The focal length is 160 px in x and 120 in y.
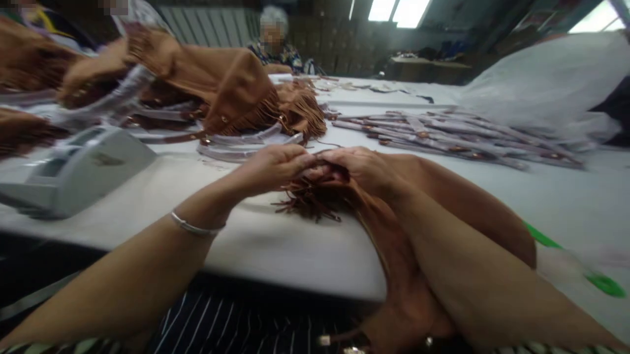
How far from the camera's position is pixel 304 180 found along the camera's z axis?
0.279 m

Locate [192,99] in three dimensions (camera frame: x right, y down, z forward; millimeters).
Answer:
(-338, -304, 456)

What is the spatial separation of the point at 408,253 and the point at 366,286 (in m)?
0.080

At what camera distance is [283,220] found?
0.262 metres

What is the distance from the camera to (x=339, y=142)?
1.585ft

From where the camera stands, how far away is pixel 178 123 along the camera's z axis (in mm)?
529

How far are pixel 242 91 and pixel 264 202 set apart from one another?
0.370 metres

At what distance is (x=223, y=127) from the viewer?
408mm

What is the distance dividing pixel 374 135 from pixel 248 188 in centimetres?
48.0

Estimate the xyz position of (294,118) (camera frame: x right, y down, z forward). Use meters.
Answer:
(-0.040, -0.242, 0.479)

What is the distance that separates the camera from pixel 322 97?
847 mm

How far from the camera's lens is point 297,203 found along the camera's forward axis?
0.287 meters

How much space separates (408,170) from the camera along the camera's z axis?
28.7 centimetres

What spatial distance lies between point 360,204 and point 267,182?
0.174m

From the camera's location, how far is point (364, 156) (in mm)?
184

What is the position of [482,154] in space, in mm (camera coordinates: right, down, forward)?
(492, -84, 440)
